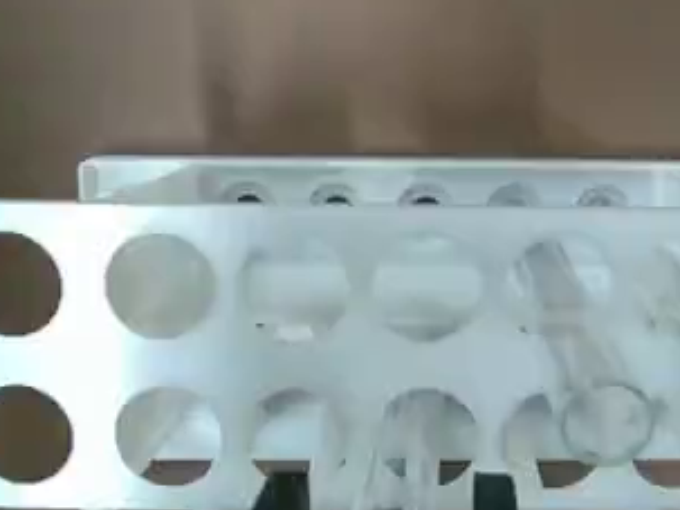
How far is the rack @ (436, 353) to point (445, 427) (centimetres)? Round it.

~2 cm

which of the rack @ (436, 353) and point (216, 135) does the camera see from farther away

point (216, 135)

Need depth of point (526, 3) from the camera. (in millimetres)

~259 mm

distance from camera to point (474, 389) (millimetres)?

~186 mm

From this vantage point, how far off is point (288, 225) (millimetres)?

~183 mm

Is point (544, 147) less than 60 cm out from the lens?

yes

